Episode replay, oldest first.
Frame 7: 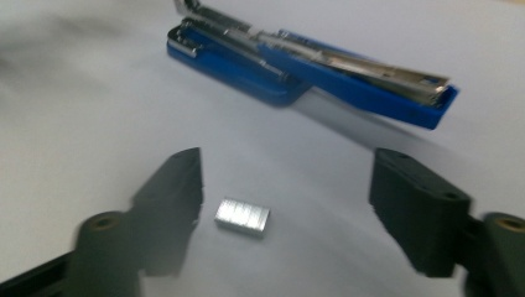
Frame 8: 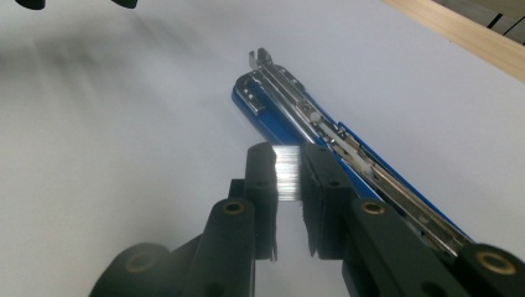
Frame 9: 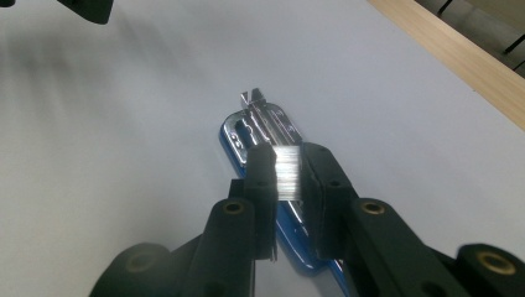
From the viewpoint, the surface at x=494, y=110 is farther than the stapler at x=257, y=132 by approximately 5.5 centimetres.
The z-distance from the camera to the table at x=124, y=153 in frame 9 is 21.7 centimetres.
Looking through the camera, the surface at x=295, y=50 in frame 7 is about 16.7 centimetres away.
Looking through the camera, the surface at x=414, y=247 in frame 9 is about 5.4 centimetres away.
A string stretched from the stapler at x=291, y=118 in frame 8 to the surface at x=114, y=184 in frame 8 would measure 14.5 centimetres.
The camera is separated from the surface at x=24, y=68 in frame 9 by 26.5 centimetres.
